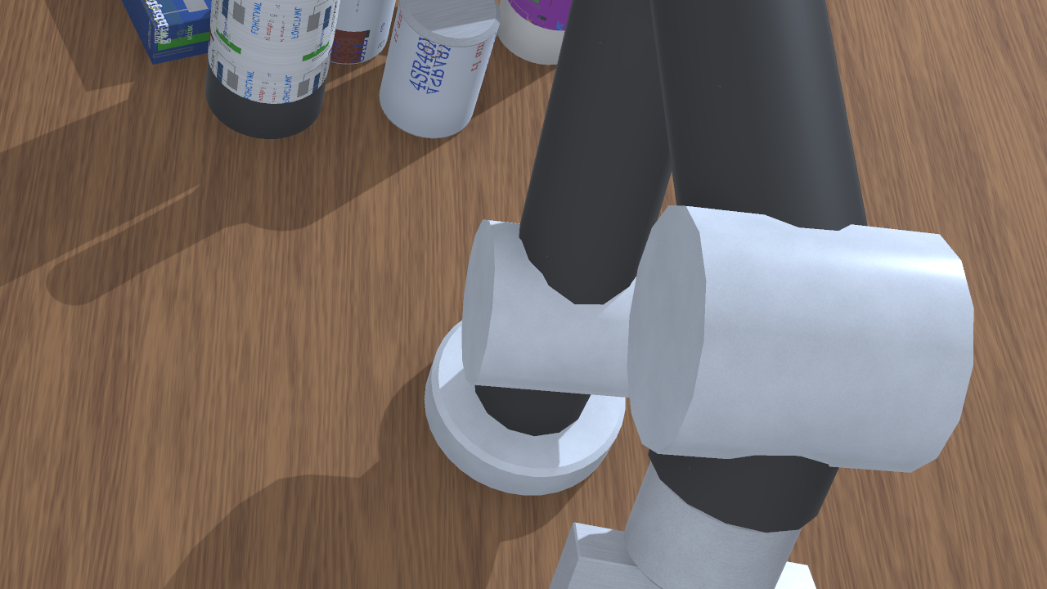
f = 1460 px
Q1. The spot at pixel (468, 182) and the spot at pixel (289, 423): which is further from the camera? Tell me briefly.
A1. I think the spot at pixel (468, 182).

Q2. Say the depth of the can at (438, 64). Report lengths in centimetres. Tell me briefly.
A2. Maybe 104.6cm.

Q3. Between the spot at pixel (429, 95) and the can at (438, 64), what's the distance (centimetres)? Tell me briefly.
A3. 3.4cm

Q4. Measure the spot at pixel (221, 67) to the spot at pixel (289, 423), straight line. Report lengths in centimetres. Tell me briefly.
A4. About 26.7cm apart.

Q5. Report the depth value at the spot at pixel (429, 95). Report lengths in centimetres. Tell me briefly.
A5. About 107.3cm.

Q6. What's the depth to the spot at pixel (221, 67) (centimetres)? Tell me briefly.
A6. Approximately 103.8cm.

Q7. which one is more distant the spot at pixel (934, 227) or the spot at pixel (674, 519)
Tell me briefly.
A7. It's the spot at pixel (934, 227).

